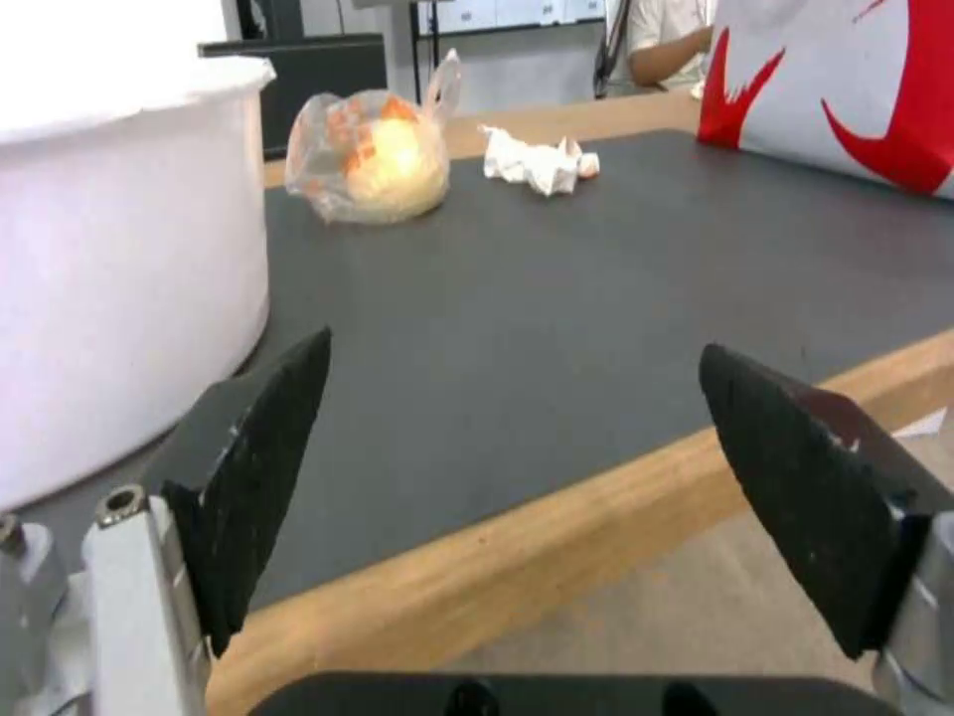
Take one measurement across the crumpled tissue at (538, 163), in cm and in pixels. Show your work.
True size: about 10.7 cm
Edge pixels: (484, 156), (599, 172)
Size in the image = sqrt((599 - 484)^2 + (172 - 156)^2) = 116 px
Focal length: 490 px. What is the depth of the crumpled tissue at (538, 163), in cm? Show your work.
Depth = focal length * true size / size in the image = 490 * 10.7 / 116 = 45.2 cm
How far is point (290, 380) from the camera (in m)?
0.107
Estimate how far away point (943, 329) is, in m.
0.225
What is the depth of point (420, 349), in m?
0.226
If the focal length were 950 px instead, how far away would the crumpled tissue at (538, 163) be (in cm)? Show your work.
Depth = focal length * true size / size in the image = 950 * 10.7 / 116 = 87.6 cm
